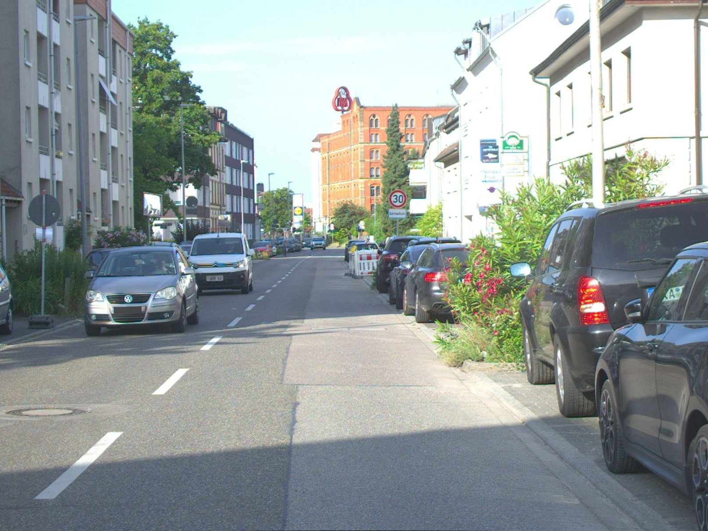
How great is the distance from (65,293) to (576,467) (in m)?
22.1

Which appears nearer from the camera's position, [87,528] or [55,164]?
[87,528]

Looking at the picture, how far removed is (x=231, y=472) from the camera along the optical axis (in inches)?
388

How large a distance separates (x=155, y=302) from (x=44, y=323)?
3.53 meters

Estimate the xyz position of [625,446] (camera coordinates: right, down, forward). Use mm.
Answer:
(1688, 1120, 9435)

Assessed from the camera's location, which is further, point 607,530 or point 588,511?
point 588,511

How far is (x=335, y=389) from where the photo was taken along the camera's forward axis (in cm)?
1517

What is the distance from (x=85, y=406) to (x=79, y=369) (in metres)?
4.23

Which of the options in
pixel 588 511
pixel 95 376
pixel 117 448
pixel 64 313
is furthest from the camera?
pixel 64 313

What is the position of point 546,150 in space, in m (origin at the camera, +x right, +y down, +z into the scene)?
(7.74, -4.59, 61.06)

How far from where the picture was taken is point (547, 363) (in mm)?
15134

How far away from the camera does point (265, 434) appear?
38.8 feet

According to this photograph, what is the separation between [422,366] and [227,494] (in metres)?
9.04

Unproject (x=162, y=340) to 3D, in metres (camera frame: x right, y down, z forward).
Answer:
(-2.86, 1.12, 22.65)

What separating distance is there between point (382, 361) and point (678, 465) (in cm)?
1020

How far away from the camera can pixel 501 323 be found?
1771cm

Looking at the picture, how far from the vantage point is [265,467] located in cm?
1013

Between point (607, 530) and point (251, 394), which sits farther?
point (251, 394)

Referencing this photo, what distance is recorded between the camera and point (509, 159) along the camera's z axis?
61413mm

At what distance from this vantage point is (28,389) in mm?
15527

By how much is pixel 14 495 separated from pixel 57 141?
2054 inches

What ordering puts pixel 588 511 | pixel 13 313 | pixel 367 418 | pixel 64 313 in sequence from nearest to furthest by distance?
pixel 588 511, pixel 367 418, pixel 13 313, pixel 64 313

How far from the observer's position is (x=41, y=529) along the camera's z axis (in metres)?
7.94
